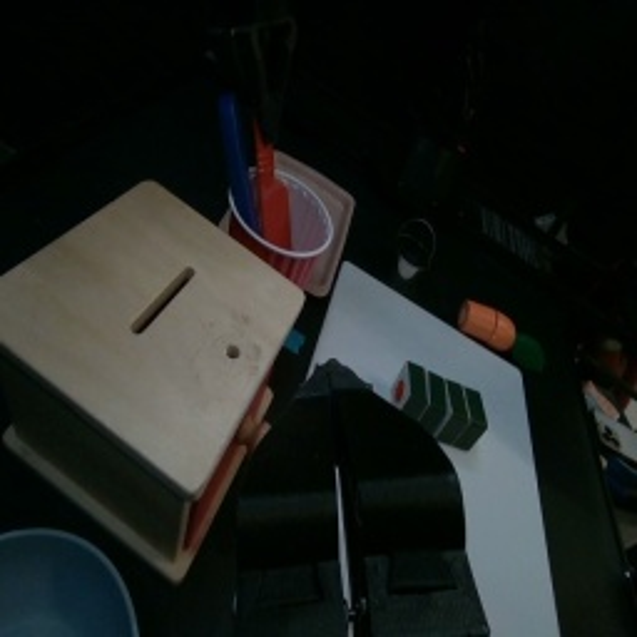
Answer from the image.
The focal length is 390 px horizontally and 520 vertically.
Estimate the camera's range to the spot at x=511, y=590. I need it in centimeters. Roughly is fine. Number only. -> 33
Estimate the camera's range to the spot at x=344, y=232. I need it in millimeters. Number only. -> 533
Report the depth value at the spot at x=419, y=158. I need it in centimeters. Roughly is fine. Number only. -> 60
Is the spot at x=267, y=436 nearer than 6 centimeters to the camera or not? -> no
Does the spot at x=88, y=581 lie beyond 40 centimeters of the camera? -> no
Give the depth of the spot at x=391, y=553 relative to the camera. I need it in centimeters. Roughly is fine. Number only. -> 7
